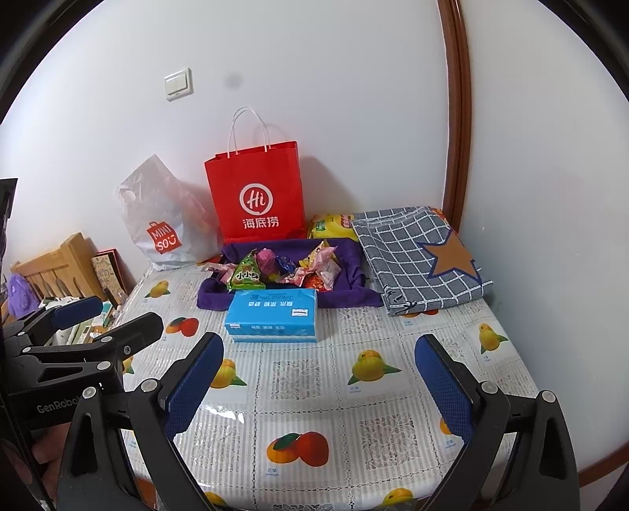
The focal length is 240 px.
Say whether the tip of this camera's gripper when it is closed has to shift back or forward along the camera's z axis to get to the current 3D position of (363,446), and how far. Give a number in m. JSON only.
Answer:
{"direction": "forward", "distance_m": 0.125}

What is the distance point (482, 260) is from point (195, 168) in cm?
87.8

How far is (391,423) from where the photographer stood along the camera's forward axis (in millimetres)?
276

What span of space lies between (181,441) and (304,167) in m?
0.682

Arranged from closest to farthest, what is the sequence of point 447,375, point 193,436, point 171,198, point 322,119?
point 447,375 < point 193,436 < point 171,198 < point 322,119

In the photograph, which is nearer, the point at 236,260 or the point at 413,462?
the point at 413,462

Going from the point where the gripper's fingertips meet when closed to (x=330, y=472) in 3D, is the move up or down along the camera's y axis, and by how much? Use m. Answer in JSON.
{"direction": "down", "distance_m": 0.226}

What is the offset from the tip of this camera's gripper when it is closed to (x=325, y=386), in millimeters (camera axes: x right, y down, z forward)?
(8, 142, 203)

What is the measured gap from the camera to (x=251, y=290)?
17.25 inches

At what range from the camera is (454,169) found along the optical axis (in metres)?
0.606

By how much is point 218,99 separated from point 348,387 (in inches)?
28.12

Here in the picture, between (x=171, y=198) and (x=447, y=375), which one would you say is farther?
(x=171, y=198)

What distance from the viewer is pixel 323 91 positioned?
502 mm

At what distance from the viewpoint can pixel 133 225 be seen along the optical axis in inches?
20.24

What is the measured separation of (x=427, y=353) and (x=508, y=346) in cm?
40.7

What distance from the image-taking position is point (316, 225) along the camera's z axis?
65.3cm

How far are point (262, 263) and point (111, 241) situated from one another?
75.7 centimetres

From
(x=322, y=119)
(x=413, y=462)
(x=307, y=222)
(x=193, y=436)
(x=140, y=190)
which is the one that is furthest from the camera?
(x=307, y=222)

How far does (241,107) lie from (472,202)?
706 mm

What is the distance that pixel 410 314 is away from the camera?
17.33 inches

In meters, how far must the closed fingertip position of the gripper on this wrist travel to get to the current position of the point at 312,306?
0.271

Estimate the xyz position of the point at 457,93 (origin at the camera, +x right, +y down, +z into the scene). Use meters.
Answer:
(0.392, -0.492, 0.468)

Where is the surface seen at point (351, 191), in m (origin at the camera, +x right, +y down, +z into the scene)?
(0.093, -0.222, 0.682)

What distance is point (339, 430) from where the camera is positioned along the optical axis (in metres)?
0.277

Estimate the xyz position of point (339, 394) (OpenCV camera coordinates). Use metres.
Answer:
(0.030, 0.186, 0.320)

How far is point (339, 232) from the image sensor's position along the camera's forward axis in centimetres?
63.7

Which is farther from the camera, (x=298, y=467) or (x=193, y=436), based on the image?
(x=193, y=436)
